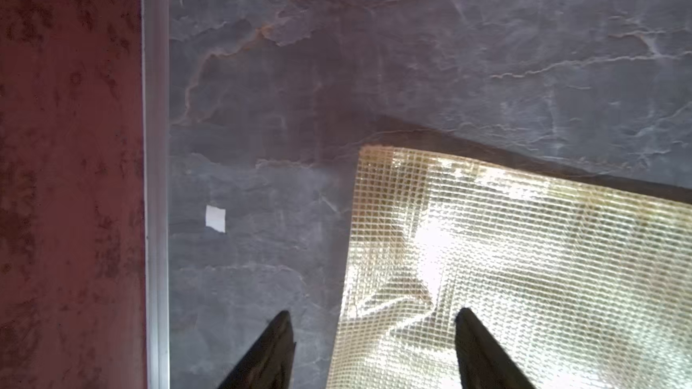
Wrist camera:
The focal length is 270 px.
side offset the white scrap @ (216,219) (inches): left 3.6
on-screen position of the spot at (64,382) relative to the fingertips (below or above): below
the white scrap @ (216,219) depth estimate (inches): 6.2
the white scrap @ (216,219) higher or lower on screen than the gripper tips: higher
